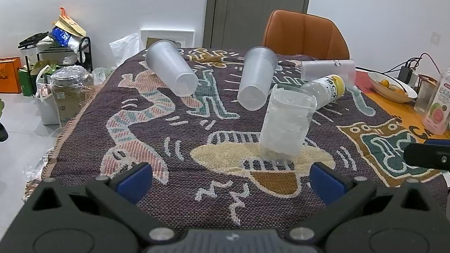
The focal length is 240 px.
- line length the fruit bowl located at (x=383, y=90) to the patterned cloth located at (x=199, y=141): 627 mm.
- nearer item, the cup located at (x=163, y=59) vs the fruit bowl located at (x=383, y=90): The cup.
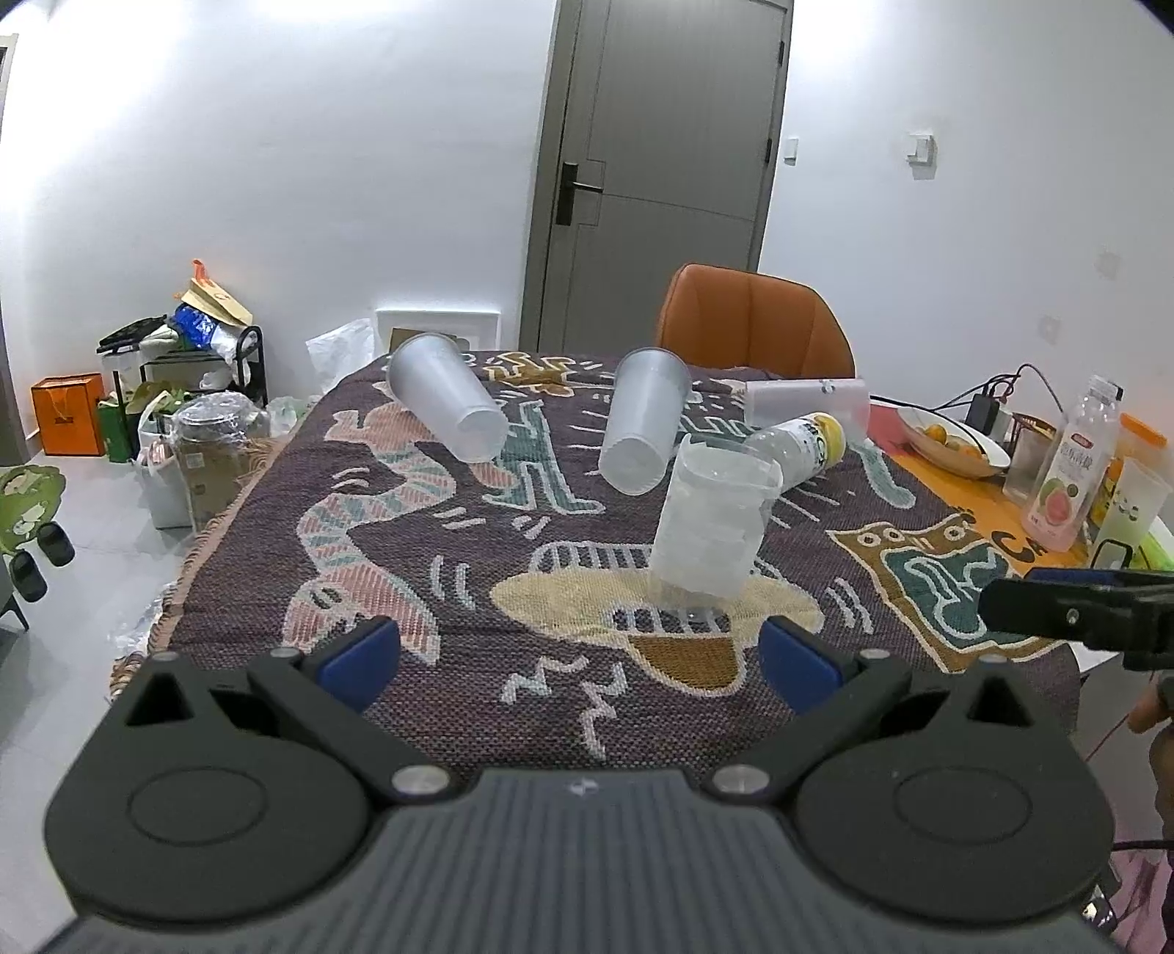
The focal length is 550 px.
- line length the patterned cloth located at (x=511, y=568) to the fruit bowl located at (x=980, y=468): 679 mm.
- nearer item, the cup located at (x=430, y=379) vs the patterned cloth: The patterned cloth.
